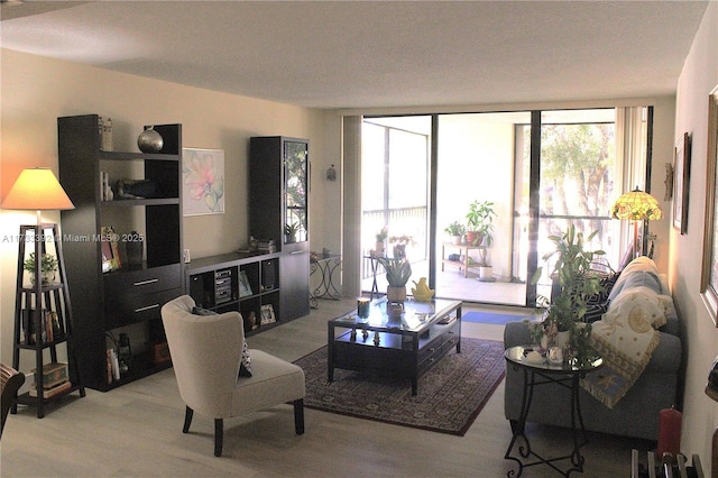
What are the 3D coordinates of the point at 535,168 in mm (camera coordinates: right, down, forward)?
(2073, -823, 7281)

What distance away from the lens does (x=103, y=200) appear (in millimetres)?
4566

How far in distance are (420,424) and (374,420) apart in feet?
1.01

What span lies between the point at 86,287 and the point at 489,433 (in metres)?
3.00

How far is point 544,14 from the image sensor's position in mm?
3287

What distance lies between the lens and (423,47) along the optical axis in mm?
4133

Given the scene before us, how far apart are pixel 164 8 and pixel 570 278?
8.34 feet

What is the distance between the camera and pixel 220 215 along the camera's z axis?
6398 mm

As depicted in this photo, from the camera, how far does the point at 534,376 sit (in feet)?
11.5

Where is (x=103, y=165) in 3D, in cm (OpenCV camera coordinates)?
(-204, -59, 497)

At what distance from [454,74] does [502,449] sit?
304 cm

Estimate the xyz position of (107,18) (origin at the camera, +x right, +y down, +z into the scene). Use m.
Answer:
(-1.38, -1.21, 3.40)

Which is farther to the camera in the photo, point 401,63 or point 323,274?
point 323,274

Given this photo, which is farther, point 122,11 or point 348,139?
point 348,139

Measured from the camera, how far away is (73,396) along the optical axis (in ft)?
14.6

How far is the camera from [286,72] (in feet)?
16.8

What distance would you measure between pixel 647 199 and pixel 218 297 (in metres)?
4.07

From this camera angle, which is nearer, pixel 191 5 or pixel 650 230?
pixel 191 5

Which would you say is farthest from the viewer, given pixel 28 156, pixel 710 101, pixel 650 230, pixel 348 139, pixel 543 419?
pixel 348 139

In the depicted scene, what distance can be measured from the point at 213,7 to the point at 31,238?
225 centimetres

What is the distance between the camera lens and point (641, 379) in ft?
11.4

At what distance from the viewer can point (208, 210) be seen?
6.19m

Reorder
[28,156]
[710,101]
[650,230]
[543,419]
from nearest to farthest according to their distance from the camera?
[710,101] < [543,419] < [28,156] < [650,230]
